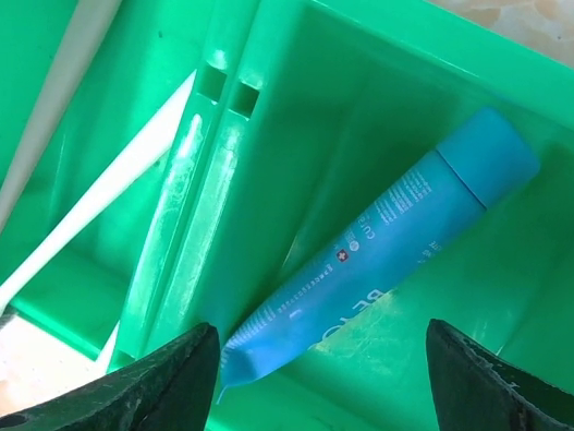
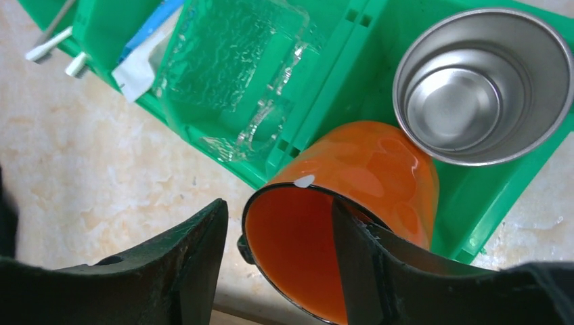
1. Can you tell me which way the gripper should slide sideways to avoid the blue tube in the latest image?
right
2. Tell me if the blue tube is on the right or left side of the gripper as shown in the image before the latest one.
right
